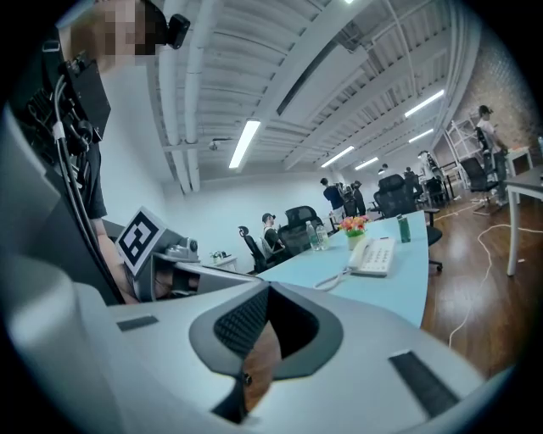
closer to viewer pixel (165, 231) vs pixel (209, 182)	pixel (165, 231)
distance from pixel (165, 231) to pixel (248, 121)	5.9 ft
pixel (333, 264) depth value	1.9 ft
